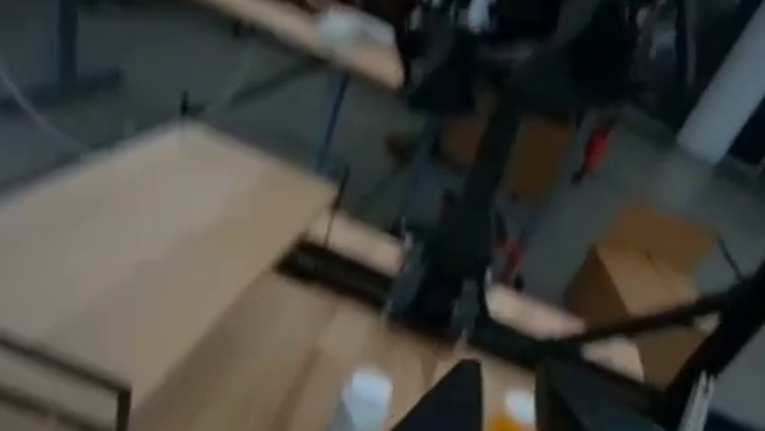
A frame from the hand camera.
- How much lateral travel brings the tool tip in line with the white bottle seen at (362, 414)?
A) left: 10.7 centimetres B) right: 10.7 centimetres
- A
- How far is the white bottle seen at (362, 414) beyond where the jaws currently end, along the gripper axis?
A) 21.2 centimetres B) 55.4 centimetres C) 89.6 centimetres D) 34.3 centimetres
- D
